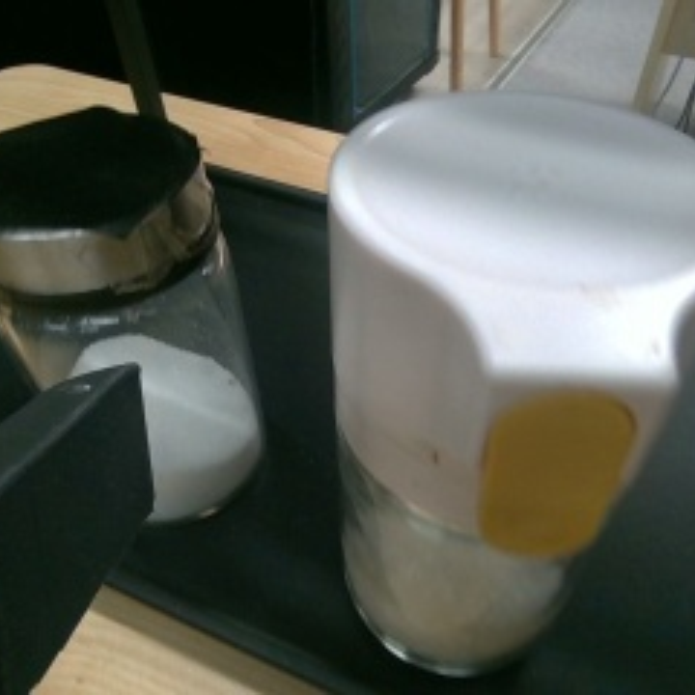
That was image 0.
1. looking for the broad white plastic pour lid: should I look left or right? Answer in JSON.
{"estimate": "right"}
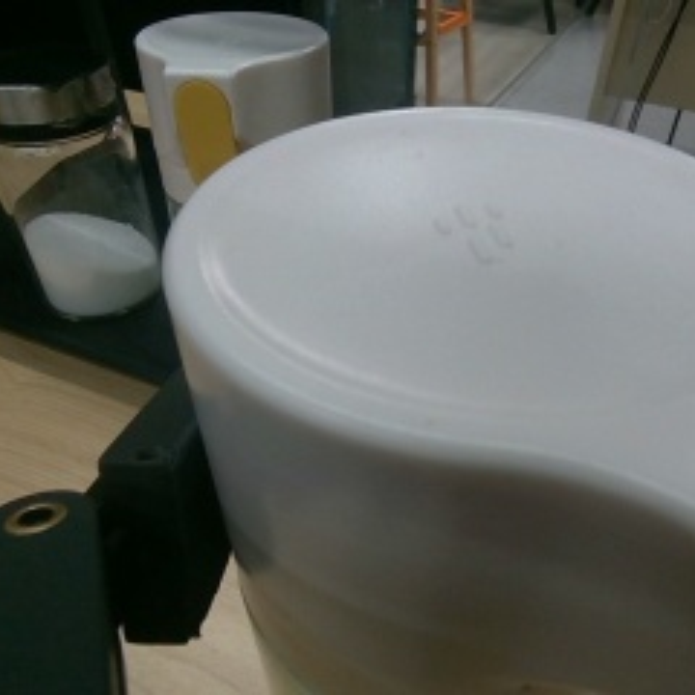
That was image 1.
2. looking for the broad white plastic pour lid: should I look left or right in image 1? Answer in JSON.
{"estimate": "right"}
